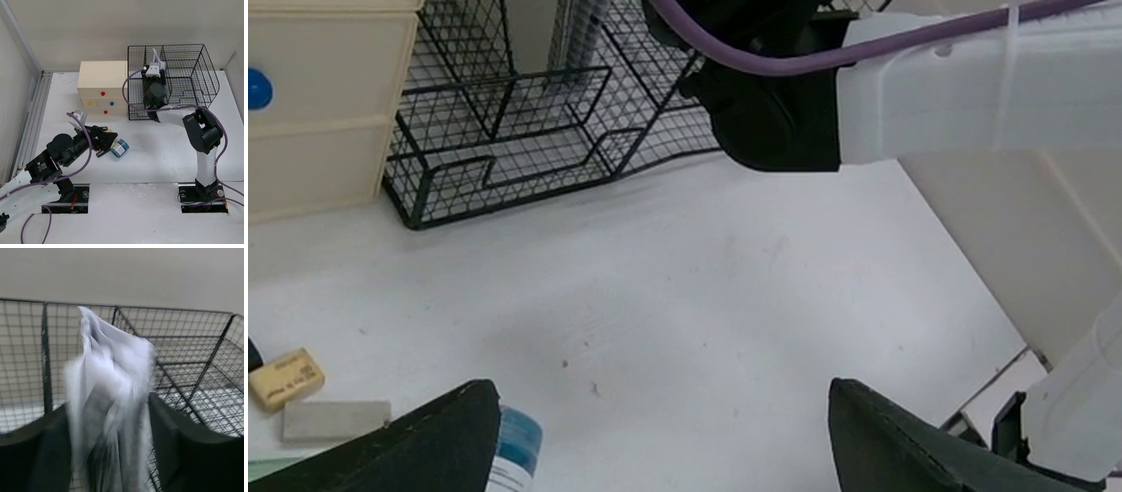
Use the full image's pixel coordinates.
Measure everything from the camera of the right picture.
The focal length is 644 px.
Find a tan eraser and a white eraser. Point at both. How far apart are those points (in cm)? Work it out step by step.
Tan eraser: at (286, 377), depth ≈ 35.0 cm
White eraser: at (335, 418), depth ≈ 35.7 cm
Gap in the image plane ≈ 3.3 cm
Depth gap = 35.7 - 35.0 = 0.7 cm
Distance = √(gap in the image plane² + depth gap²) = √(3.3² + 0.7²) = 3.4 cm
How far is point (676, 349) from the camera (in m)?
0.508
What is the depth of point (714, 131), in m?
0.317
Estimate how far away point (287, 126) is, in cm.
33.7
